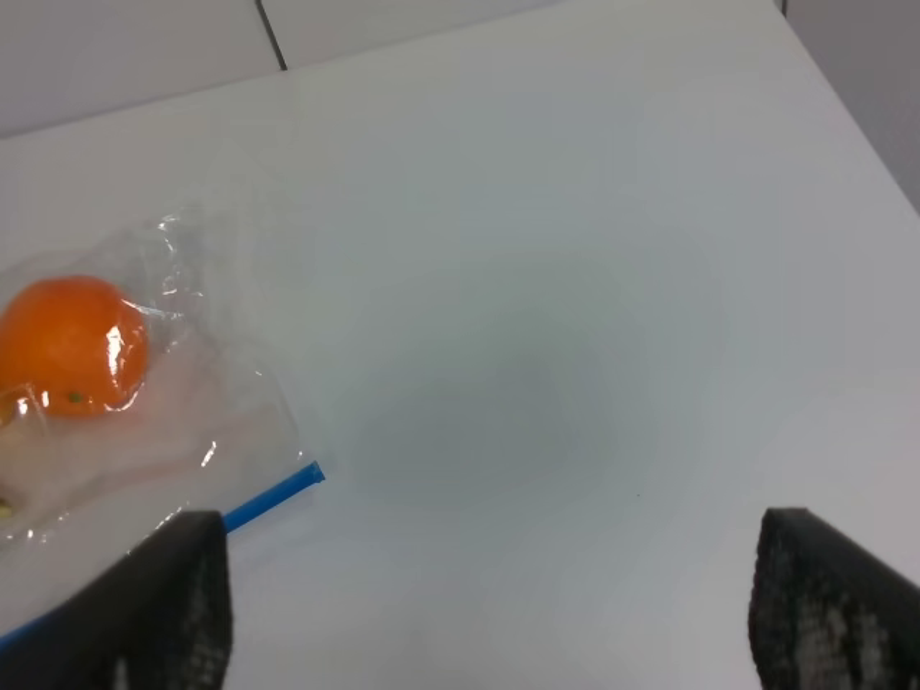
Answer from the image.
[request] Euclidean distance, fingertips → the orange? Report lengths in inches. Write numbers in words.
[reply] Sixteen inches
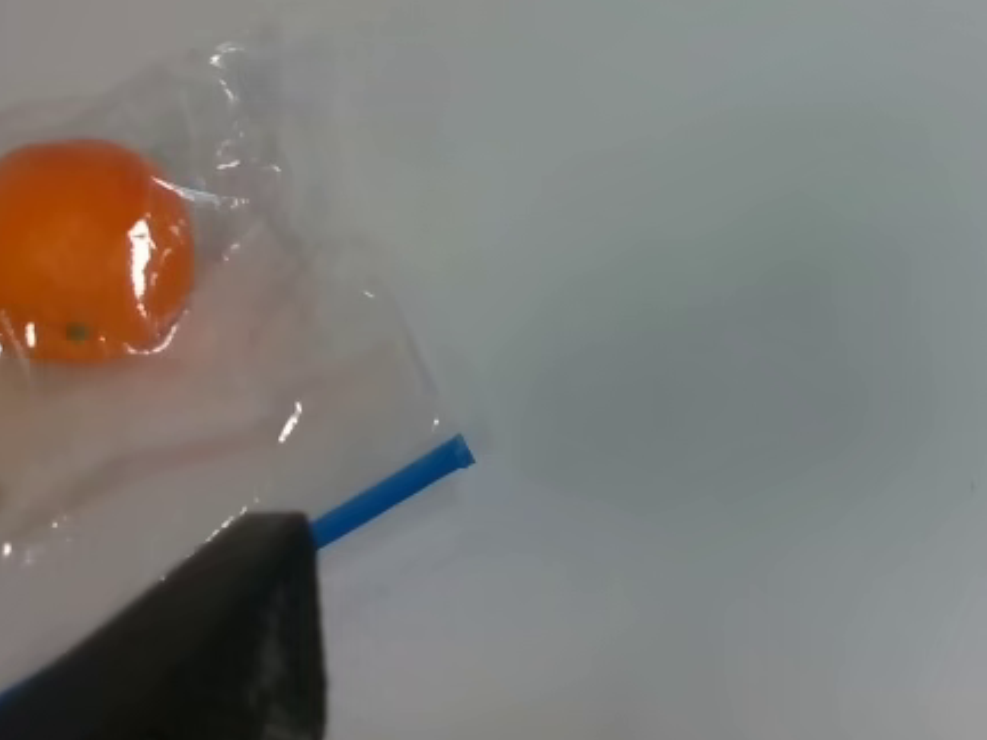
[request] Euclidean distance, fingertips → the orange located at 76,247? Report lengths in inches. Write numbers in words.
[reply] Sixteen inches
